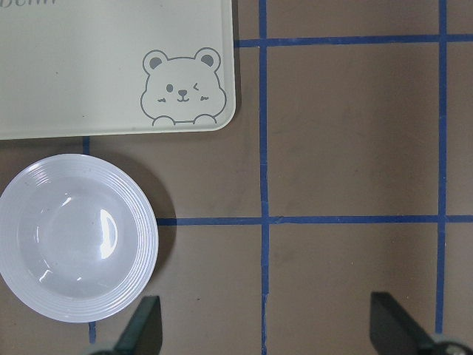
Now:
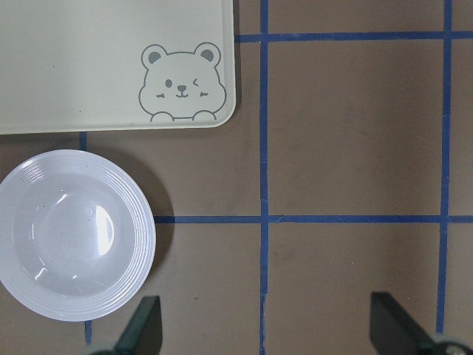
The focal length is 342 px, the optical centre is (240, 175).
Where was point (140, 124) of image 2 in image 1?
[142, 128]
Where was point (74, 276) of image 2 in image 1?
[78, 279]
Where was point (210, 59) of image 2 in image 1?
[210, 64]
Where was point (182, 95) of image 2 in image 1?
[183, 99]
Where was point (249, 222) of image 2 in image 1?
[250, 224]
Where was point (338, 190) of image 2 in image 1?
[337, 191]
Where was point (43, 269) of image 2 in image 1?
[48, 271]
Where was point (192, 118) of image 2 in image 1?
[193, 122]
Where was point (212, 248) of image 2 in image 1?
[214, 250]
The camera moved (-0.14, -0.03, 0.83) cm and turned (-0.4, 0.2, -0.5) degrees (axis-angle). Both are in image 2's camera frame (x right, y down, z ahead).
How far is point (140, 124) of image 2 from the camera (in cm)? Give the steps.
In image 1: (142, 128)
Lens distortion: small
Corrected for the turn = (142, 128) rotated by (0.4, -0.2, 0.5) degrees = (141, 125)
Shift in x = 141 - 140 = 1 px, too small to triangulate
Estimated depth ≈ 45.4 cm
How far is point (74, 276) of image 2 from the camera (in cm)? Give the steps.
In image 1: (78, 279)
Lens distortion: small
Corrected for the turn = (78, 279) rotated by (0.4, -0.2, 0.5) degrees = (76, 275)
Shift in x = 76 - 74 = 2 px, too small to triangulate
Estimated depth ≈ 46.1 cm
